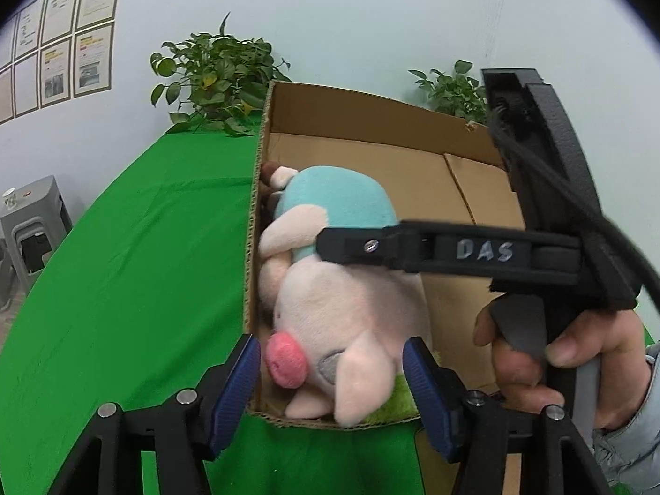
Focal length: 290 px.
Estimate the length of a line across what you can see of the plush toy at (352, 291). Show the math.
Actual size ~ 9.0 cm
Opposite edges: (260, 299), (422, 286)
Size in pixels = sqrt((422 - 260)**2 + (299 - 286)**2) = 163 px
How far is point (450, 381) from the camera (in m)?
0.085
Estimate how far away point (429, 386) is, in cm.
8.6
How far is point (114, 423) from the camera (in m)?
0.054
